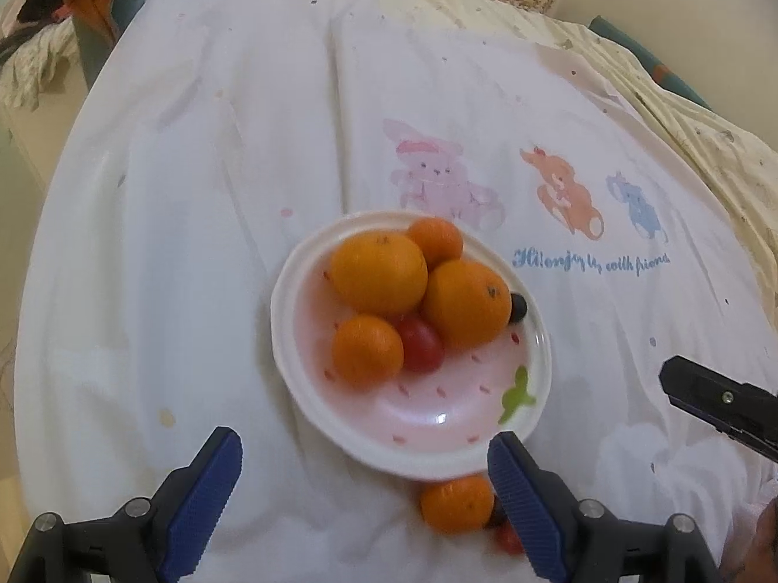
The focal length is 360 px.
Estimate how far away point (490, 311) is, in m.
0.22
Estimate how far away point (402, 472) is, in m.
0.18
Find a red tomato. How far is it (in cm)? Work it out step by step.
Position in the image: (424, 352)
Endpoints: (415, 315), (427, 372)
Apparent size = √((427 − 415)² + (372 − 315)²) = 58 px
Physical size ≈ 3.7 cm
Distance = focal length × physical size / apparent size = 360 × 3.7 / 58 = 23.0 cm
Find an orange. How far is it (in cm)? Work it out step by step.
Position in the image: (379, 268)
Endpoints: (330, 264), (426, 280)
Apparent size = √((426 − 330)² + (280 − 264)²) = 97 px
Physical size ≈ 6.1 cm
Distance = focal length × physical size / apparent size = 360 × 6.1 / 97 = 22.6 cm
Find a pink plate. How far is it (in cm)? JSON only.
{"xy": [418, 426], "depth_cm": 22.2}
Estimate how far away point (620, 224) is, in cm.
35.3
